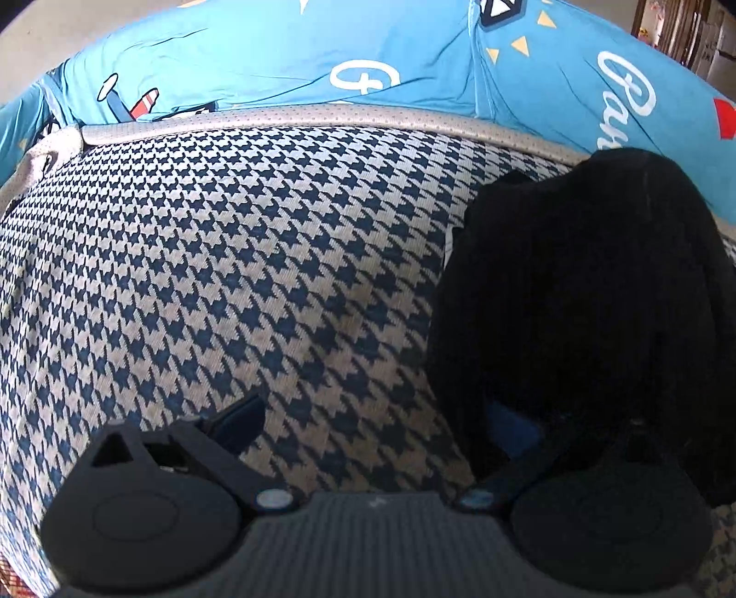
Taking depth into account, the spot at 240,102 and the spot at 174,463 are forty-two centimetres apart.
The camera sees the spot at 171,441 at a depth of eight centimetres.
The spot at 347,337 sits twenty centimetres from the camera.
